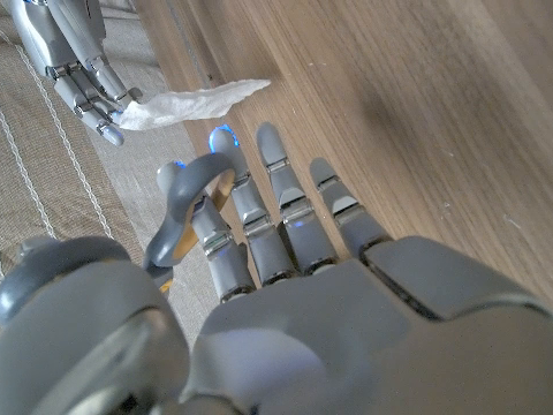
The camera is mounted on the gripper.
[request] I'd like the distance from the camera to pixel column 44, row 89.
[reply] 614 mm
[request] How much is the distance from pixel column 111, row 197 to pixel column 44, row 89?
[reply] 326 mm
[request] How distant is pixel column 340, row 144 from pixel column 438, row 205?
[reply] 96 mm
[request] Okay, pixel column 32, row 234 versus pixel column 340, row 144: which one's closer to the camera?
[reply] pixel column 340, row 144
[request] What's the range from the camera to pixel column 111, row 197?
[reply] 605 mm
